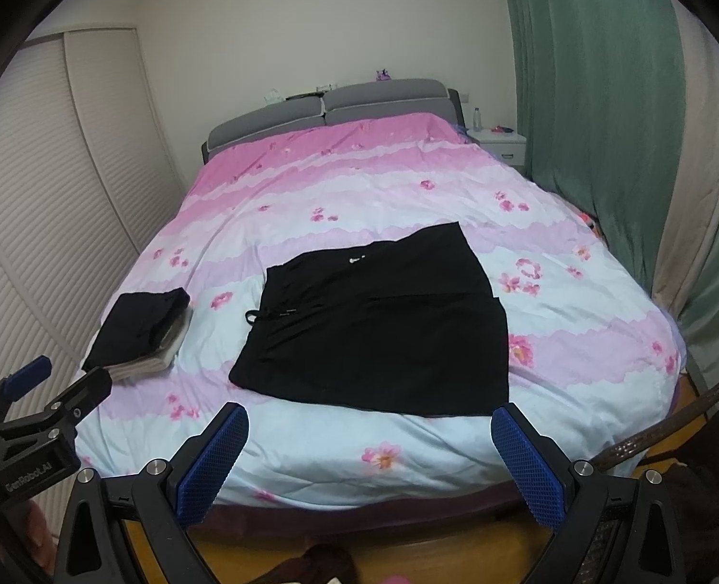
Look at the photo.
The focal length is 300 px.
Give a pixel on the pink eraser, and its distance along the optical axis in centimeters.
This photo doesn't show any pink eraser.
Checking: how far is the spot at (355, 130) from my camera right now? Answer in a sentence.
I'd say 147.1cm.
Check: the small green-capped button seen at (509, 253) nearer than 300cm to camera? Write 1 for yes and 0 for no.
There isn't a small green-capped button in this view.
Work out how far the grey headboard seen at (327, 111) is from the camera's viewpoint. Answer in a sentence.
It's roughly 175.7cm from the lens.
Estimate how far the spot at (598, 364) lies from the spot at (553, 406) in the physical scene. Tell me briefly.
Looks like 14.0cm.
